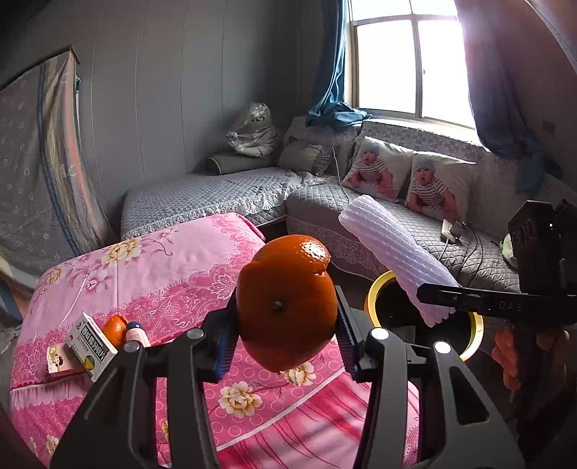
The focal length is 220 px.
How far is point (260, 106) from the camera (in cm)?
166.8
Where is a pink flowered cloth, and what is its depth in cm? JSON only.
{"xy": [299, 417], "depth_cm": 18.2}
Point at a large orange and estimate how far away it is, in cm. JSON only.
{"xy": [285, 289], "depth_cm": 8.8}
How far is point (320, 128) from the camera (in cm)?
172.1
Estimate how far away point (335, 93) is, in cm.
168.0
